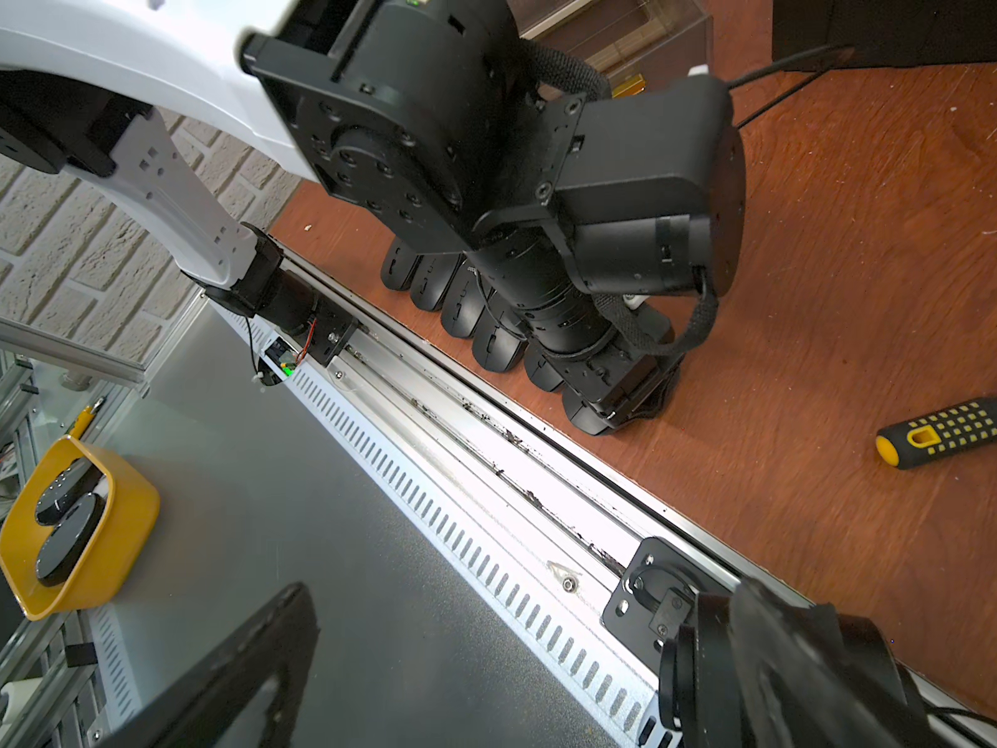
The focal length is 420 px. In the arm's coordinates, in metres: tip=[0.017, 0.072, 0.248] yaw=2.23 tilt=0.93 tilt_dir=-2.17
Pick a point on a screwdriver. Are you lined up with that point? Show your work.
Screwdriver: pixel (979, 422)
Going straight down, the gripper lands at: (659, 577)
Gap right in the picture ~ 0.194 m
Gap up in the picture ~ 0.082 m
Picture right, in the arm's axes = (cos(yaw), sin(yaw)) = (cos(2.23), sin(2.23)) = (-0.612, 0.790)
Picture up, in the arm's axes = (-sin(yaw), cos(yaw)) = (-0.790, -0.612)
Move = gap right * picture right + gap up * picture up = 0.194 * (-0.612, 0.790) + 0.082 * (-0.790, -0.612) = (-0.184, 0.103) m
Target = tip + move = (0.017, 0.072) + (-0.184, 0.103) = (-0.167, 0.175) m
Distance to move = sqrt((-0.184)**2 + 0.103**2) = 0.211 m
Lined up (within 0.02 m)? 0.211 >= 0.02, so no
